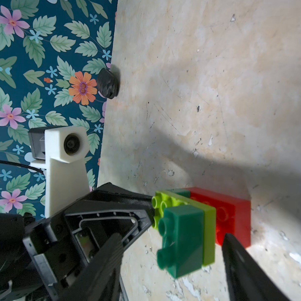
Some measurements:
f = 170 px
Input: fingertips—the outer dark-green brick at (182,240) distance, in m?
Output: approximately 0.01 meters
